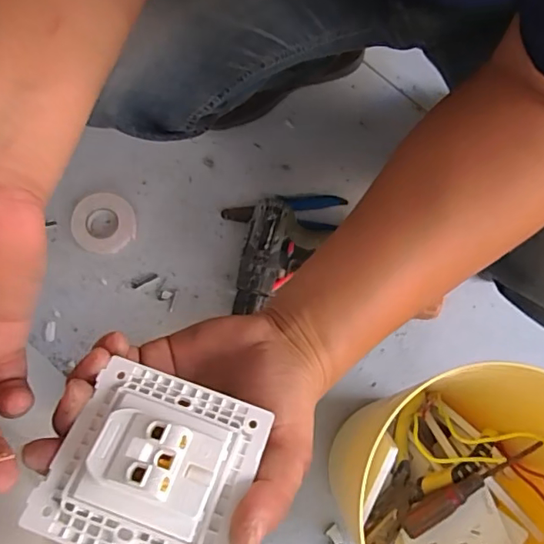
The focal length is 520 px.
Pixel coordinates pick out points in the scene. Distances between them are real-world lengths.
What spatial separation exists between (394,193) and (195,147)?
1.559 ft

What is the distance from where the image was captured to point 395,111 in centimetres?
77.3

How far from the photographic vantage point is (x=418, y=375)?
0.688 m

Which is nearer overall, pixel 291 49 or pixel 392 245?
pixel 392 245

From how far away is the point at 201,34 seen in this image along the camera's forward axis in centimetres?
38.6

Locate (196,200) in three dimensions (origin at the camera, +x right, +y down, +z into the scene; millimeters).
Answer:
(-104, -99, 715)

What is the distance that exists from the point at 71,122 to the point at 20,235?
6.8cm

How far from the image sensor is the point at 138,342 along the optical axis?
665 mm

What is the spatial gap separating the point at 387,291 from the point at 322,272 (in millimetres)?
41

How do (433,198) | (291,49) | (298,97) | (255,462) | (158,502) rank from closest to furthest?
1. (158,502)
2. (255,462)
3. (433,198)
4. (291,49)
5. (298,97)

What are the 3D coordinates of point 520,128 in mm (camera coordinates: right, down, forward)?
(135, -78, 280)

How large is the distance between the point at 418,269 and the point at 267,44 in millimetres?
241

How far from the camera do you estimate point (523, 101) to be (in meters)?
0.282

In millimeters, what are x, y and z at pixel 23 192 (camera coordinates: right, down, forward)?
(-113, -36, 235)

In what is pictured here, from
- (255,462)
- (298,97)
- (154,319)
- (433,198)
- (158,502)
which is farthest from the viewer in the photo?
(298,97)

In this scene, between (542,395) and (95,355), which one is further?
(542,395)

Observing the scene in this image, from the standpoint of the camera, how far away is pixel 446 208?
288mm

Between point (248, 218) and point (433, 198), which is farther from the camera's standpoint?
point (248, 218)

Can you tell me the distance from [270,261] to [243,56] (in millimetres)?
281

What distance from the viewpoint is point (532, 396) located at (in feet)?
1.536

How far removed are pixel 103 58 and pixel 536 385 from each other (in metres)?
0.433

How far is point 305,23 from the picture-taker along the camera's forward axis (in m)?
0.440

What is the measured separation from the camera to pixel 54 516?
0.221 meters
